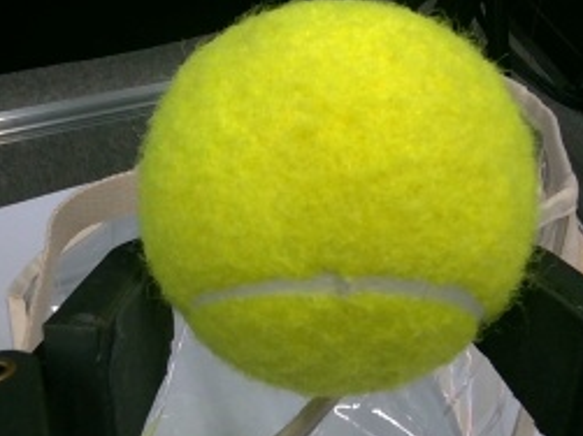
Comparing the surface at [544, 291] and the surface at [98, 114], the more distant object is the surface at [98, 114].
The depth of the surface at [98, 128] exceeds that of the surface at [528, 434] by 36.2 inches.
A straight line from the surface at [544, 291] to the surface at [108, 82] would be 50.1 inches long.
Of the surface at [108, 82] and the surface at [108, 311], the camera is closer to the surface at [108, 311].
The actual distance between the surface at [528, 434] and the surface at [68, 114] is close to 46.0 inches.
